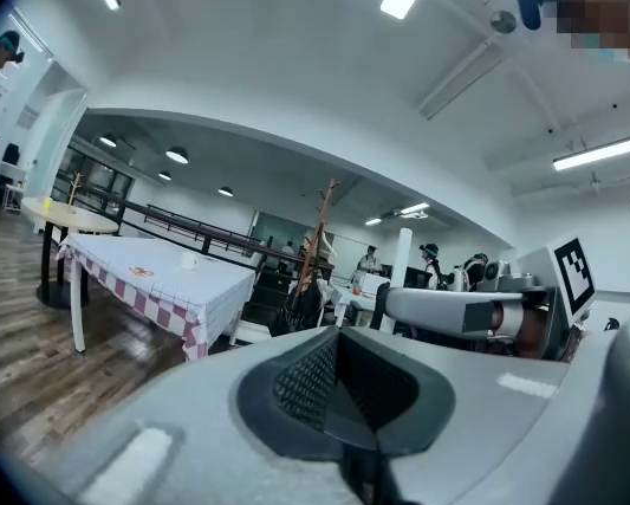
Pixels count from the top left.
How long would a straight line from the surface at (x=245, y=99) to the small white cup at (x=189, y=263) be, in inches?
Around 75.2 inches, point to point.
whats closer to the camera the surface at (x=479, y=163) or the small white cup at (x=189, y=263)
That's the small white cup at (x=189, y=263).
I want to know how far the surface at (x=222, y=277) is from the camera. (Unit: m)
Roughly 1.097 metres from the viewpoint.
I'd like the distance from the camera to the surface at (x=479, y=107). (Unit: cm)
About 137.3 centimetres from the camera.
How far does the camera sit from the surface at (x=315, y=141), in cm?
Approximately 172.5 centimetres.
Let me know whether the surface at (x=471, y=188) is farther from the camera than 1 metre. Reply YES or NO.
YES
